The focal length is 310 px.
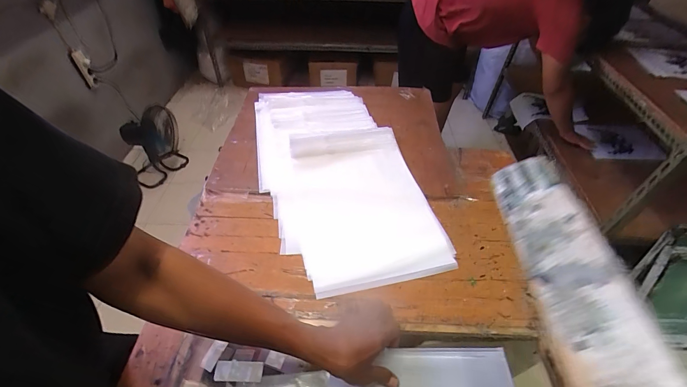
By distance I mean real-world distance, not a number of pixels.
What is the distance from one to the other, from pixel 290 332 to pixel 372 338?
12.0cm

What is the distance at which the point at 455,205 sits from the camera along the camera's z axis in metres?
0.69

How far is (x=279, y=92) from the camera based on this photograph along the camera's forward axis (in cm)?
91.4

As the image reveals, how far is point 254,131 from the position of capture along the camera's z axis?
0.81 meters

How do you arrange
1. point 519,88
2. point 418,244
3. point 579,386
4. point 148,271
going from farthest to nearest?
point 519,88
point 418,244
point 148,271
point 579,386

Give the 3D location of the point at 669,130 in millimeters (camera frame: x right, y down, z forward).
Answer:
(948, -183, 905)

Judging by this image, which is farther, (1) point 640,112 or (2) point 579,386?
(1) point 640,112

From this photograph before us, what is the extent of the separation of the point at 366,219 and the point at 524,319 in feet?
1.06

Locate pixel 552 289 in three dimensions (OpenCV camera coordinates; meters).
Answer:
(0.105, 0.048, 0.156)

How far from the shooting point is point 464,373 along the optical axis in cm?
46.5

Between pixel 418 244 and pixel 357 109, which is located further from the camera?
pixel 357 109

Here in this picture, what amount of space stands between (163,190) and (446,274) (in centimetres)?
165.1

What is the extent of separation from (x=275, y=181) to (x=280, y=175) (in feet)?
0.07

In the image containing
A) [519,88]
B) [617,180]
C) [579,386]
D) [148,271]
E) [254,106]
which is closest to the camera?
[579,386]

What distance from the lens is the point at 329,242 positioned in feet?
2.02

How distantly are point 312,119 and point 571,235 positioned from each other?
0.73m

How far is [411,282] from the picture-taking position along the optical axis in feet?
1.85

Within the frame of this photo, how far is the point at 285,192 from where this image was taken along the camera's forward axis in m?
0.69

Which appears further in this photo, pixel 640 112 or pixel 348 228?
pixel 640 112

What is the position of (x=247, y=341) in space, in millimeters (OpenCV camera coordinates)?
(-119, 182, 385)

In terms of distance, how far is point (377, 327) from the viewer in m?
0.45

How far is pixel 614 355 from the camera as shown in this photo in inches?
5.09

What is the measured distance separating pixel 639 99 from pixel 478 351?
107.6cm
